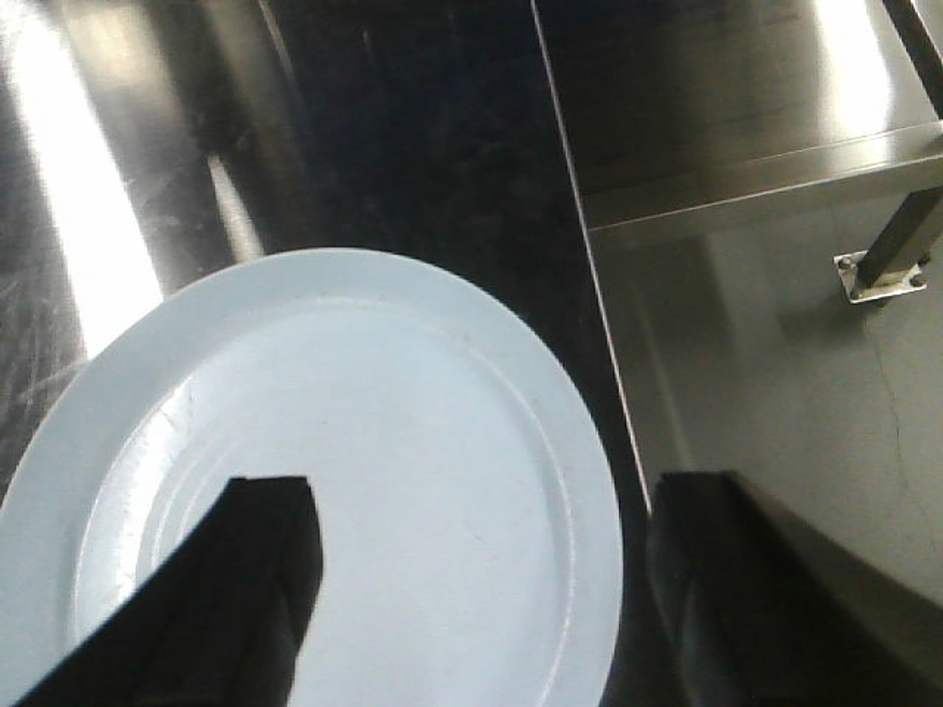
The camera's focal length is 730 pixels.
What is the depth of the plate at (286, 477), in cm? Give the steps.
Real span ≈ 18.5 cm
Edge pixels: (15, 477), (610, 477)
Span in the image = 610 − 15 = 595 px
Depth = focal length × real span / span in the image = 730 × 18.5 / 595 = 22.7 cm
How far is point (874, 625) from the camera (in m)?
0.074
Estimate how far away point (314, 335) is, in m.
0.251
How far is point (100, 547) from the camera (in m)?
0.238
